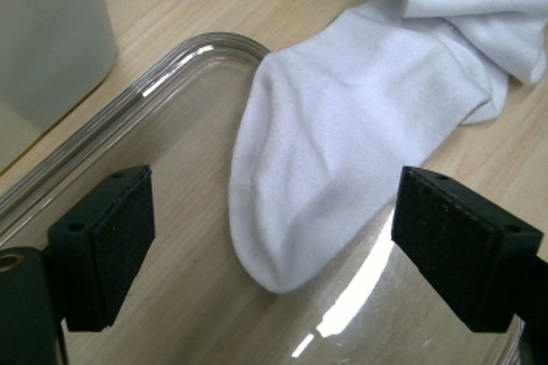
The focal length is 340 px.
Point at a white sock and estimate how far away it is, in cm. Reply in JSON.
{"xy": [342, 132], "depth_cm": 13.9}
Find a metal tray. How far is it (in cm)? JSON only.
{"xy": [179, 100], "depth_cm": 15.1}
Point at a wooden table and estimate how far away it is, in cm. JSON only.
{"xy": [534, 156], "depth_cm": 17.0}
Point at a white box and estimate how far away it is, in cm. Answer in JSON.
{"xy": [6, 53], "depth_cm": 9.5}
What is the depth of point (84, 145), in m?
0.139
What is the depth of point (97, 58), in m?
0.132
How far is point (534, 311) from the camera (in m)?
0.061
